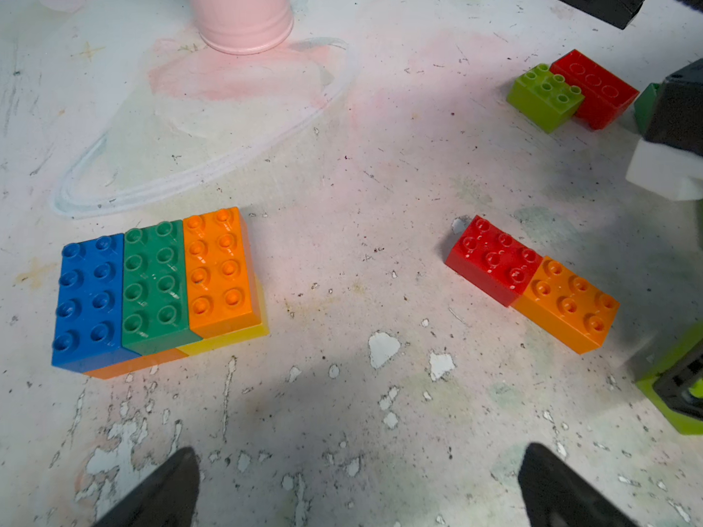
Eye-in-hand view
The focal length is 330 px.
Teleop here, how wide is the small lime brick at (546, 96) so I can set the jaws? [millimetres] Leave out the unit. 50
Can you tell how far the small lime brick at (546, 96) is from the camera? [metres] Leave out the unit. 0.260
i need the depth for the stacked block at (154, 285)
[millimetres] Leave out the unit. 173
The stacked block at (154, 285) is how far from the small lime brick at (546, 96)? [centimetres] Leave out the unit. 30.2
